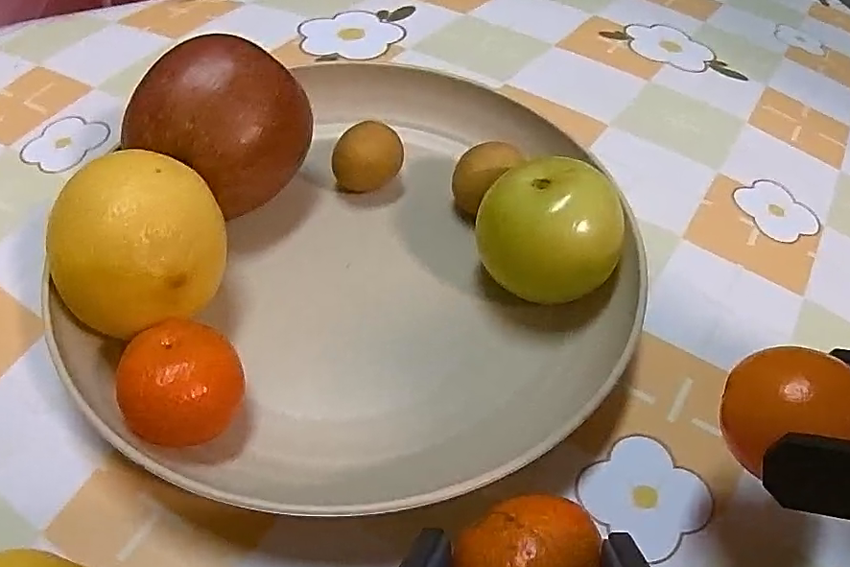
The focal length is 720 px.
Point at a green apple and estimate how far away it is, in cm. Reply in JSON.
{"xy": [552, 229], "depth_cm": 21.3}
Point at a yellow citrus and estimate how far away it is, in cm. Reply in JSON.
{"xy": [139, 244], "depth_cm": 17.1}
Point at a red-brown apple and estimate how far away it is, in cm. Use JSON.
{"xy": [216, 124], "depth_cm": 19.9}
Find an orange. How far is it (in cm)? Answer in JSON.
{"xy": [787, 402], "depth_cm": 15.9}
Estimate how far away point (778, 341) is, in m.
0.26
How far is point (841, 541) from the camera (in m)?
0.21
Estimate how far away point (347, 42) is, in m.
0.33
